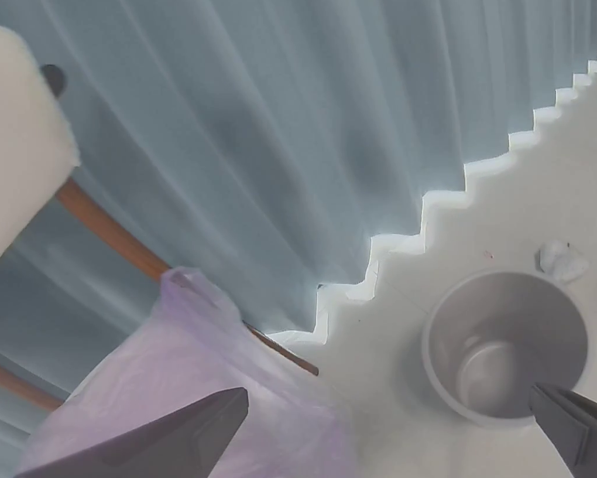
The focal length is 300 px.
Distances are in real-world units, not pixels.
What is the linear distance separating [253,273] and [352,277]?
10.51 inches

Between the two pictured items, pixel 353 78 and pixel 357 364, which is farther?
pixel 357 364

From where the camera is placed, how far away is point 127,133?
393mm

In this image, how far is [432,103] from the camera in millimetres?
647

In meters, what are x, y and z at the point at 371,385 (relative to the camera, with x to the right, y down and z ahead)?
(0.147, 0.321, 0.604)

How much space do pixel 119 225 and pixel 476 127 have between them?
0.90m

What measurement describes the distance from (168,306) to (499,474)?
1.870 ft

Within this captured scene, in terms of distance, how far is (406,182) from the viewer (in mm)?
662

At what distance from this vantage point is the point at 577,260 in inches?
17.65

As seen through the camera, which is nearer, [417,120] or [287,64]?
[287,64]

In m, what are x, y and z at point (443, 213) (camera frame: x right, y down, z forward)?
(0.421, -0.077, 0.816)

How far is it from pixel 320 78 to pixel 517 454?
78.7cm

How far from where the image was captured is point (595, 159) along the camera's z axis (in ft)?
2.04

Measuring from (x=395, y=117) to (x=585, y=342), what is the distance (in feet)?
2.05

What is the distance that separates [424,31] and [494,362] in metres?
0.71

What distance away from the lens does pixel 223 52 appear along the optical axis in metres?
0.39

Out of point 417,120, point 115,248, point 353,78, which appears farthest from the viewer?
point 417,120

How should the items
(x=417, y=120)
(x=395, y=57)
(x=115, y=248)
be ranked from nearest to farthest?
(x=115, y=248) → (x=395, y=57) → (x=417, y=120)

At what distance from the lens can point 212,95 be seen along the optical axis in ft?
1.53

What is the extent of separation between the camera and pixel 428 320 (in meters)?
0.39

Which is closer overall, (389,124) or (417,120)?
(389,124)

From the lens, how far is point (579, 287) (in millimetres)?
465

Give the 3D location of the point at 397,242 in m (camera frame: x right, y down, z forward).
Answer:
(0.281, 0.011, 0.836)
